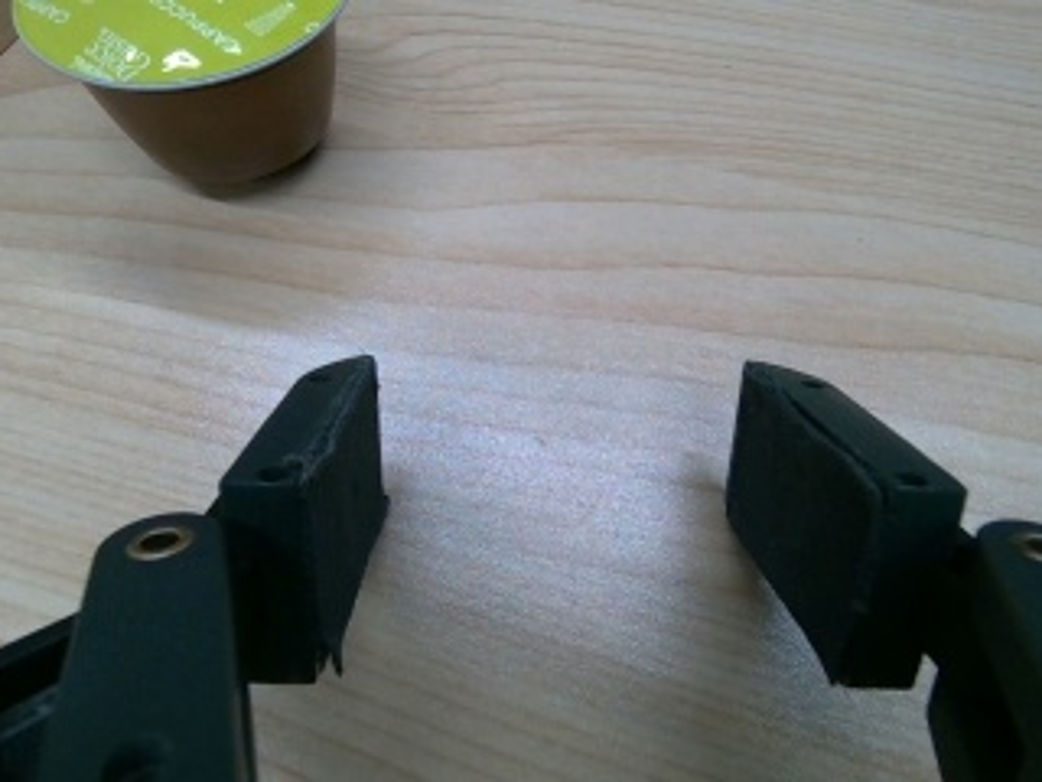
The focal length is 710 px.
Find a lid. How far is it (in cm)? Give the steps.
Location: (135, 43)
Endpoints: (30, 45), (301, 45)
Size in pixels = 301 - 30 = 271 px
Real size ~ 4.0 cm
Depth = focal length * real size / size in pixels = 710 * 4.0 / 271 = 10.5 cm
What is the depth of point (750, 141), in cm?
14.7
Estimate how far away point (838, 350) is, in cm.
12.2
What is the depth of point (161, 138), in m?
0.116
